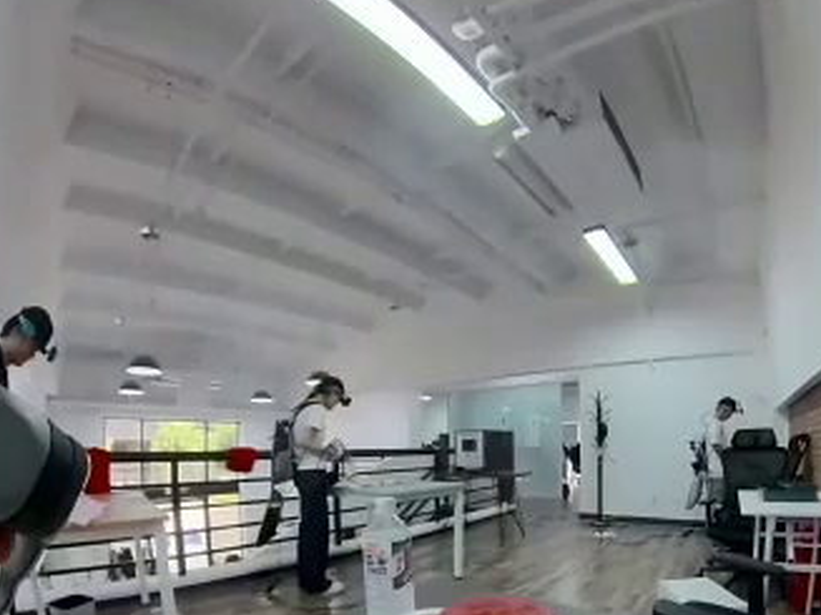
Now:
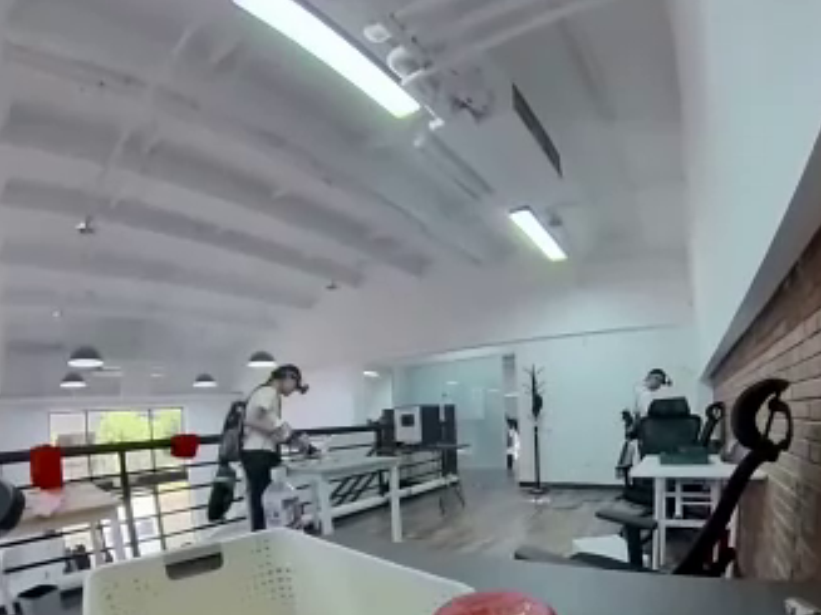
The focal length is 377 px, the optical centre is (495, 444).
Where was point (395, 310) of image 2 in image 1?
[455, 333]
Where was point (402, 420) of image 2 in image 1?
[464, 445]
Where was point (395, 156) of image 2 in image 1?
[469, 172]
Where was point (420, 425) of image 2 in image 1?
[482, 451]
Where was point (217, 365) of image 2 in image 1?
[275, 382]
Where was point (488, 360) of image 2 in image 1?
[547, 386]
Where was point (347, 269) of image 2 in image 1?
[409, 291]
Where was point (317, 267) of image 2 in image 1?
[379, 287]
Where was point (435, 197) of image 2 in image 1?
[503, 217]
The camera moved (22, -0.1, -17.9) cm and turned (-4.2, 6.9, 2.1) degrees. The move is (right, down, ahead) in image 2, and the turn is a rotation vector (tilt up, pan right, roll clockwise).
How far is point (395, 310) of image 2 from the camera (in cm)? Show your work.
Same point in image 1: (455, 333)
Lens distortion: small
Corrected for the turn = (455, 333) rotated by (4.2, -6.9, -2.1) degrees = (402, 302)
Disparity in y = 302 − 310 = -8 px, too small to triangulate
Estimated depth ≈ 604.9 cm
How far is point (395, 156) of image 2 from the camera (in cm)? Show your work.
Same point in image 1: (469, 172)
Lens distortion: too large to triangulate
Estimated depth ≈ 298.2 cm
